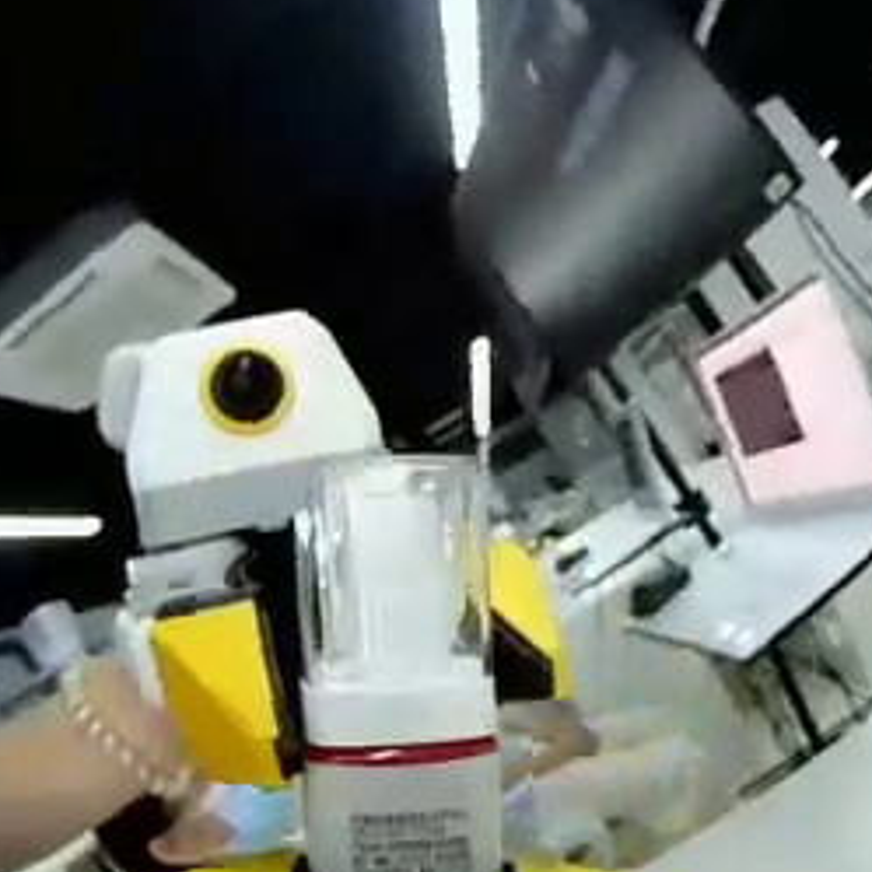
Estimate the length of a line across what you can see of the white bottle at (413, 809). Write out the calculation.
Actual size ≈ 2.7 cm
Edge pixels: (307, 814), (499, 806)
Size in pixels = √((499 - 307)² + (814 - 806)²) = 192 px
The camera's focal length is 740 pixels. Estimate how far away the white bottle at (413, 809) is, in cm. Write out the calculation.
Distance from the camera = focal length × actual size / size in pixels = 740 × 2.7 / 192 = 10.4 cm
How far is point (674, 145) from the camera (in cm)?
57.6
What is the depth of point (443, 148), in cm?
297.8
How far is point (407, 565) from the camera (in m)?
0.102
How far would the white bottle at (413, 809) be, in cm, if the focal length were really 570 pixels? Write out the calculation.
Distance from the camera = focal length × actual size / size in pixels = 570 × 2.7 / 192 = 8.0 cm
